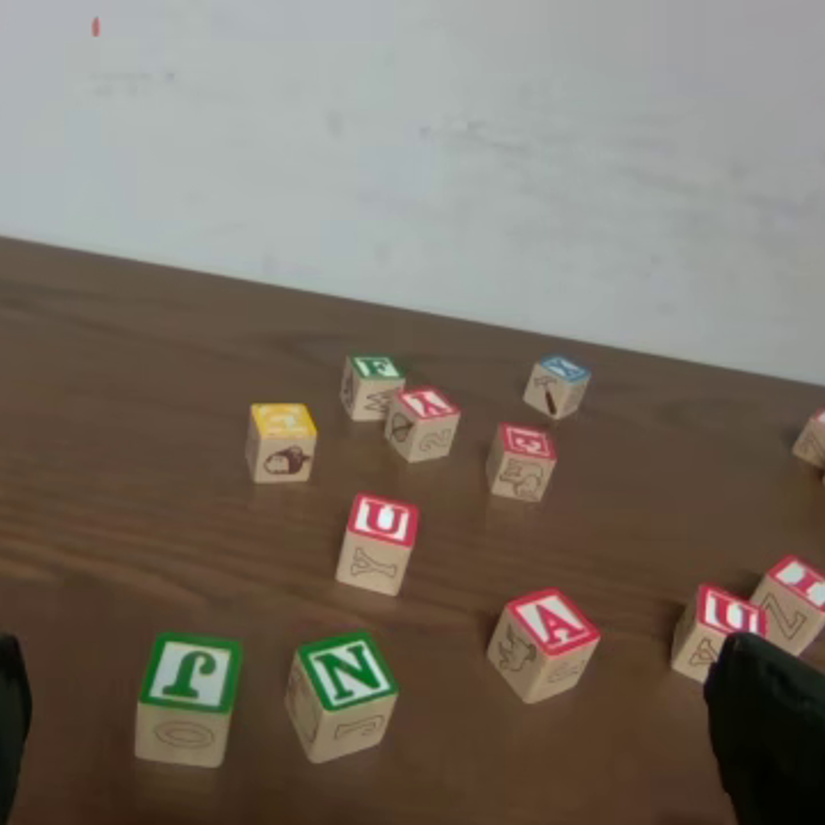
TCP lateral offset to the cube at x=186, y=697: 0.056 metres left.
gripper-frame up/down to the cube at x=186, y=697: 0.116 metres down.
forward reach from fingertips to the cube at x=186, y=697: 0.104 metres.
